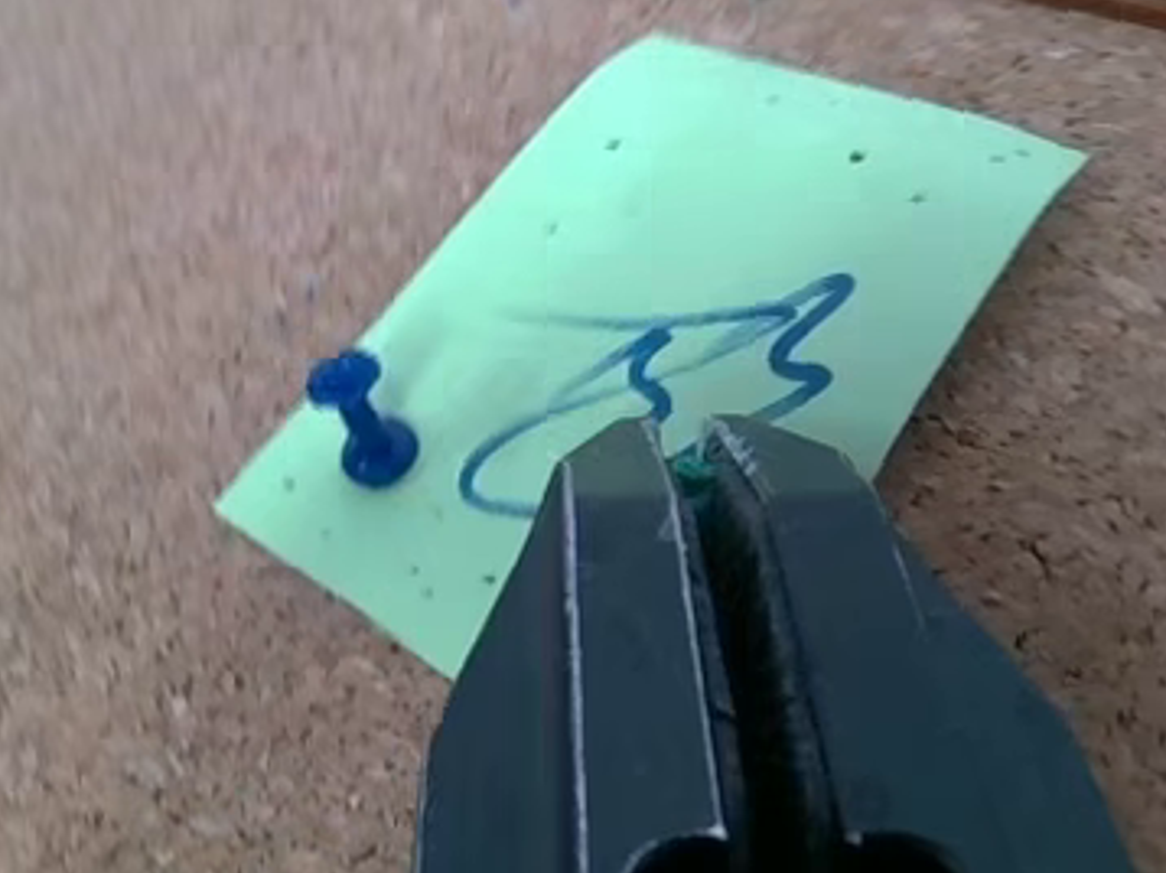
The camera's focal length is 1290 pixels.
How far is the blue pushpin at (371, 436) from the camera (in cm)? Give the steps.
Real size ≈ 1.6 cm
Endpoints: (332, 359), (395, 484)
Apparent size = √((395 - 332)² + (484 - 359)²) = 140 px
Distance = focal length × real size / apparent size = 1290 × 1.6 / 140 = 14.7 cm
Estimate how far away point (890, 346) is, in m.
0.141
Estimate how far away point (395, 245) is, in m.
0.174
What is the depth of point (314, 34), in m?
0.204
